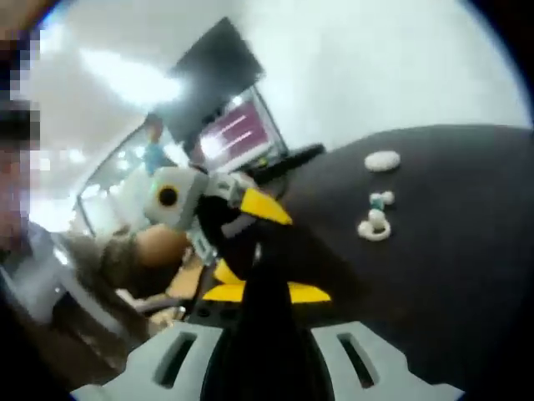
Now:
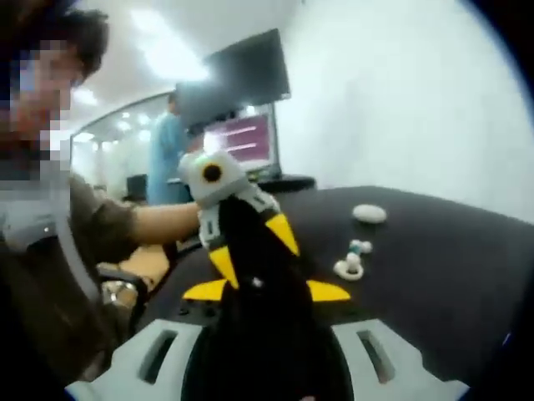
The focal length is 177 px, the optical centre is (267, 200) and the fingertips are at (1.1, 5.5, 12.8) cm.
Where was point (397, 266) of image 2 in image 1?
[426, 211]
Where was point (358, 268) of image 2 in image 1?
[384, 224]
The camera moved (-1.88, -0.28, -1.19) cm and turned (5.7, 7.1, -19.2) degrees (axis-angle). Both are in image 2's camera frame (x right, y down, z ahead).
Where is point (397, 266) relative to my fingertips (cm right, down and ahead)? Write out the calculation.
In image 1: (426, 211)
Lens distortion: too large to triangulate
Estimated depth ~ 13.5 cm
Right of the camera ~ 13.3 cm
Down from the camera ~ 6.7 cm
Offset = (right, down, depth) - fingertips = (13.3, 6.7, 13.5) - (1.1, 5.5, 12.8) = (12.2, 1.2, 0.7) cm
Between the fingers? no
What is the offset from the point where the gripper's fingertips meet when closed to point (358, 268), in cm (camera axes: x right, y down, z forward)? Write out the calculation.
In image 1: (384, 224)
Lens distortion: noticeable, but triangulation still works here
Corrected for the turn = (384, 224) rotated by (-5.7, -7.1, 19.2) degrees = (342, 272)
Disparity in x = 342 - 358 = -16 px
Pixels from centre = 342 - 267 = 75 px
Depth = (focal length * move right - pixels from centre * move ahead) / disparity = (177 * (-1.88) - 75 * (-1.19)) / (-16) = (-332.76 - (-89.25)) / (-16) = -243.51 / (-16) = 15.2 cm
Right of the camera ~ 9.2 cm
Down from the camera ~ 6.8 cm
Offset = (right, down, depth) - fingertips = (9.2, 6.8, 15.2) - (1.1, 5.5, 12.8) = (8.1, 1.3, 2.4) cm
Between the fingers? no
